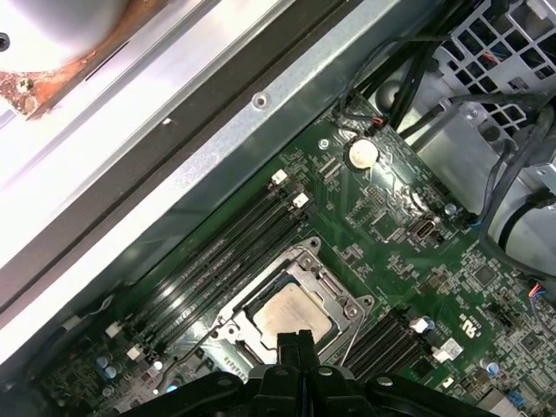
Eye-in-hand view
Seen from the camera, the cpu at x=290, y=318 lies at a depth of 232 mm.
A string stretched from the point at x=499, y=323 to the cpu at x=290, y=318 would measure 149 mm.
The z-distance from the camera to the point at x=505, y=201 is 258 mm.
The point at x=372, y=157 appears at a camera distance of 236 mm.
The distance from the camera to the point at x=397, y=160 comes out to 242 mm.
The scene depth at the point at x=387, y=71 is 257 mm.
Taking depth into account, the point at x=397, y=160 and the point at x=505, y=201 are 93 mm apart.
